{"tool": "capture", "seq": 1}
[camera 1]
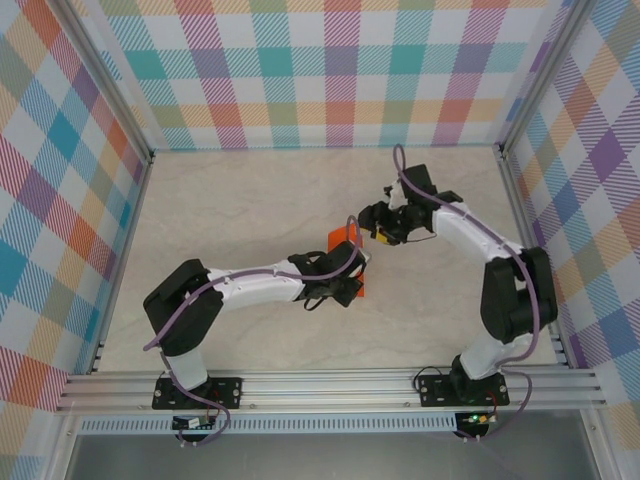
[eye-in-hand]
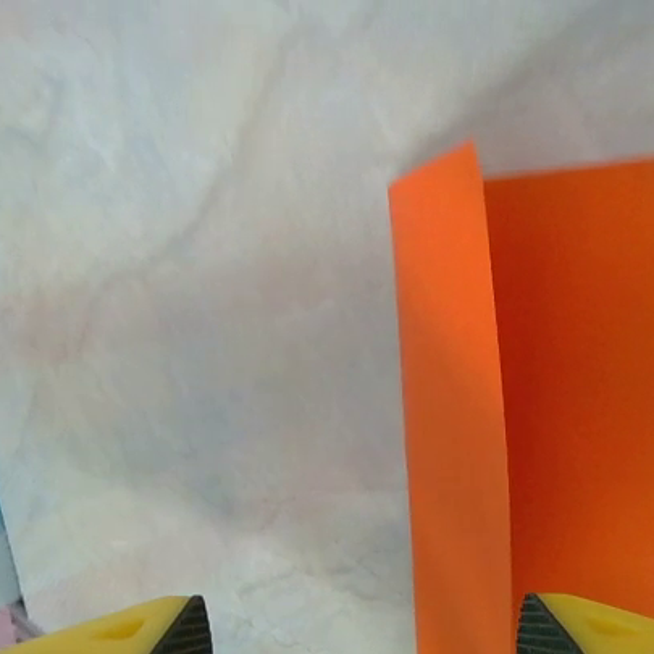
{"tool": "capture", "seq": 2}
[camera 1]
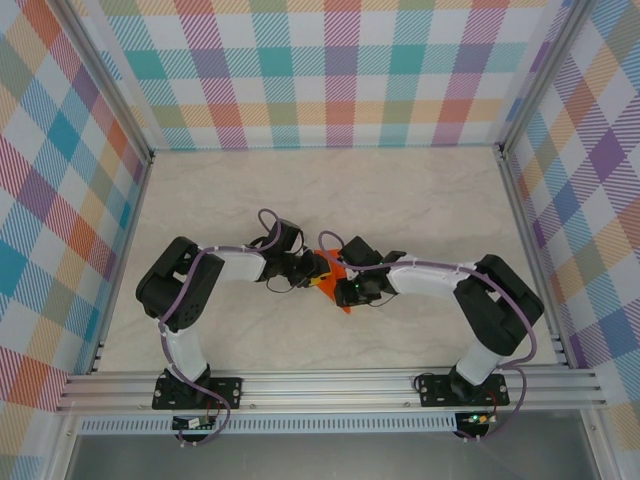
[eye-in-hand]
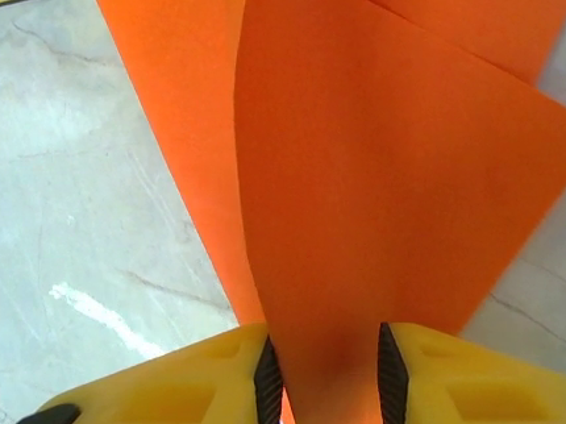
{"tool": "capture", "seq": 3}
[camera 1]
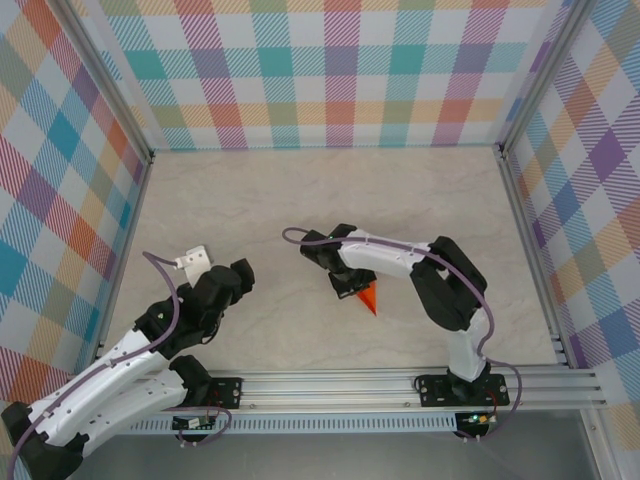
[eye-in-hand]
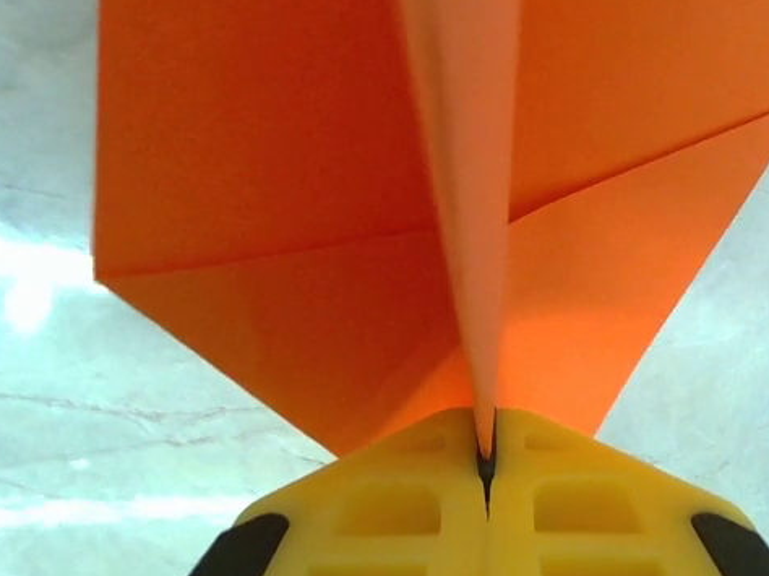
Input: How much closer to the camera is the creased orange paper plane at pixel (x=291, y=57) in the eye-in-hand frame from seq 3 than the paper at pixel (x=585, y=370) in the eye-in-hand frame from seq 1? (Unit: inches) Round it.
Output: 4 inches
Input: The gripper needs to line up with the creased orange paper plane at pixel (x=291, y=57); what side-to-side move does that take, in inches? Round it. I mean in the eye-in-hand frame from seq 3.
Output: left: 1 inch
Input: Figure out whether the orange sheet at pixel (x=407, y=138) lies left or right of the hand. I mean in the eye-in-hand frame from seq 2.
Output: right
